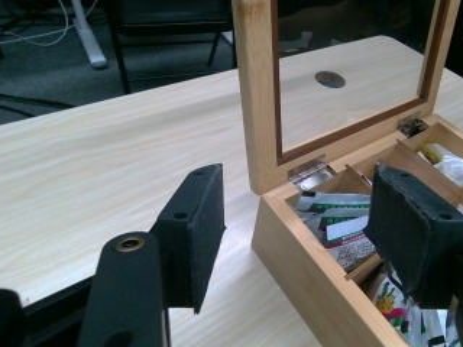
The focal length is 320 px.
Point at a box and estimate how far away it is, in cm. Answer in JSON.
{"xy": [313, 148], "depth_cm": 24.6}
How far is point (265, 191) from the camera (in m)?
0.230
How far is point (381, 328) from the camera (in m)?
0.173
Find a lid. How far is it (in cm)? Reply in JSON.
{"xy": [340, 60], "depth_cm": 23.1}
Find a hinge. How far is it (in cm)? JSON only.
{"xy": [311, 174], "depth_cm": 24.7}
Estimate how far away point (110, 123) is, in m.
0.360
